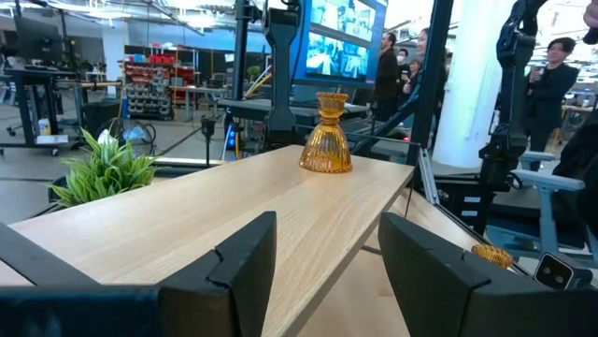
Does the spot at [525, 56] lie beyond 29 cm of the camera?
Yes.
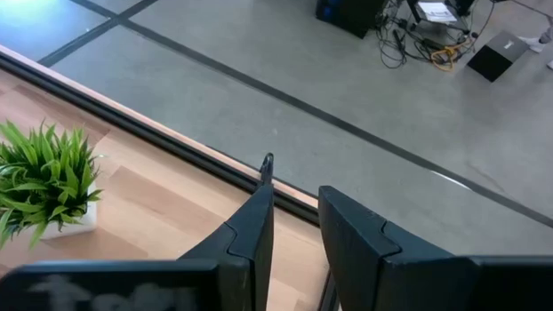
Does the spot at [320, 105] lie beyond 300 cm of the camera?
No.
